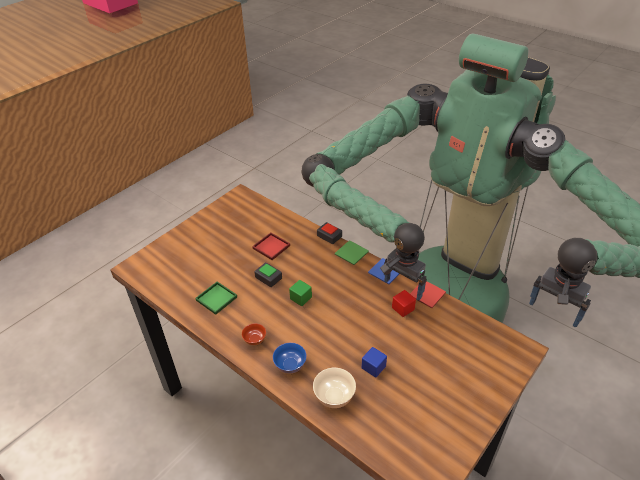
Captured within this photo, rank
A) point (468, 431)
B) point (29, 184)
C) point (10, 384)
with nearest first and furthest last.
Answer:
point (468, 431), point (10, 384), point (29, 184)

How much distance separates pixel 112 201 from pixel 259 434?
1.921 metres

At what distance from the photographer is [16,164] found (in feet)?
9.830

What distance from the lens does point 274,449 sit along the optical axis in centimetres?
230.2

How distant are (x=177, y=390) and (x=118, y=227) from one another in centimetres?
127.4

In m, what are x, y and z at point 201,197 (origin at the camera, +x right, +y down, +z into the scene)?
(-0.756, -0.271, 3.556)

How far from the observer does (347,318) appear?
1805 millimetres

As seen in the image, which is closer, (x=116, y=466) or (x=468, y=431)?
(x=468, y=431)

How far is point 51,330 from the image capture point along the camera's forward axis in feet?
9.141

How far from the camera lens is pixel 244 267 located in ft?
6.517

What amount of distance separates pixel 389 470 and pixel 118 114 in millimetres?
2730

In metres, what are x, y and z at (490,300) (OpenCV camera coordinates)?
(0.791, 0.281, 2.586)

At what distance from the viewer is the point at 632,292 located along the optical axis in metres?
2.893

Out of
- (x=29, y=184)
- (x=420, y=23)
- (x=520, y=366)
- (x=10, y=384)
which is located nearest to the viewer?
(x=520, y=366)

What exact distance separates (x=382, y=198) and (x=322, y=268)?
1.625m

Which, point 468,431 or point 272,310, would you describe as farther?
point 272,310

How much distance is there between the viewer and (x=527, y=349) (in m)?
1.702

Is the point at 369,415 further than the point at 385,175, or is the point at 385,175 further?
the point at 385,175

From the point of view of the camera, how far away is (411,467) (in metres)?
1.439

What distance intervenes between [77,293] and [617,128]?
12.424ft

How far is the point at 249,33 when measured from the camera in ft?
17.925

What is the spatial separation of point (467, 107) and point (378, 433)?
3.832 feet

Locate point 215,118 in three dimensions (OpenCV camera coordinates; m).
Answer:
(-0.749, -0.871, 3.996)
